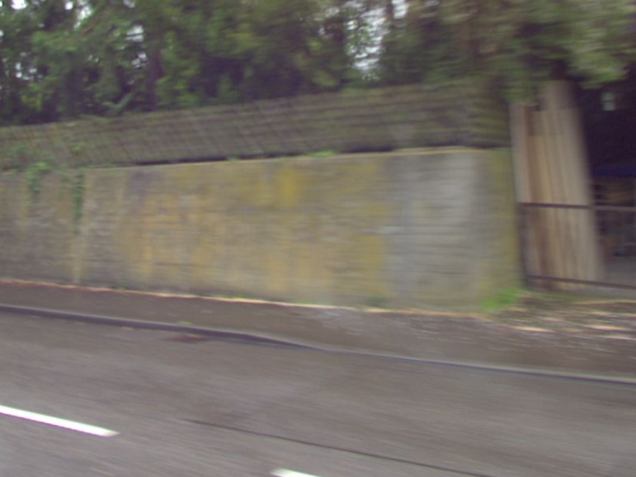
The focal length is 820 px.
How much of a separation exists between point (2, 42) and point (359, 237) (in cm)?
842

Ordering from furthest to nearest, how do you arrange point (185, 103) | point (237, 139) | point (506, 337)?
point (185, 103) → point (237, 139) → point (506, 337)

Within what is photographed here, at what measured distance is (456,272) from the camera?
34.2 ft

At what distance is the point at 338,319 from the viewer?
1055 centimetres

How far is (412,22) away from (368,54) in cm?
72

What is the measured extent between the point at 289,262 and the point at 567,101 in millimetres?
4566

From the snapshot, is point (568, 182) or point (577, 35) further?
point (568, 182)

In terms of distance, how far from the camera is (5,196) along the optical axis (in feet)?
47.9

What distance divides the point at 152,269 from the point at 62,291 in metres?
1.64

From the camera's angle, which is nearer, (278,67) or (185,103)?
(278,67)

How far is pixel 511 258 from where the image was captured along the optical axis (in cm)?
1136

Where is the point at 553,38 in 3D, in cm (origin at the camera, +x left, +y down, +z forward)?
(-290, -245, 1089)

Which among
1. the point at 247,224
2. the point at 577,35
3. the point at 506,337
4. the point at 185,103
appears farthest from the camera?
the point at 185,103

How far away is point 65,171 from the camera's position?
45.1ft

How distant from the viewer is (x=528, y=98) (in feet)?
35.5

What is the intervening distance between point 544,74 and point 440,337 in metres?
3.37

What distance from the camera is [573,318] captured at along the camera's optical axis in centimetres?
1010

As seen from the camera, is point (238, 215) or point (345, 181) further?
point (238, 215)

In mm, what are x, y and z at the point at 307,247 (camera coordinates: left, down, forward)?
(176, 110, 11378)

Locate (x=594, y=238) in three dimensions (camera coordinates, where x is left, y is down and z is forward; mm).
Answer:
(-3789, -20, 12429)

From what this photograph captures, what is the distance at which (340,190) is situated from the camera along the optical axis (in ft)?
36.5

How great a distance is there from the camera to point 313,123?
1134 centimetres

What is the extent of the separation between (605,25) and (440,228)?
2880mm
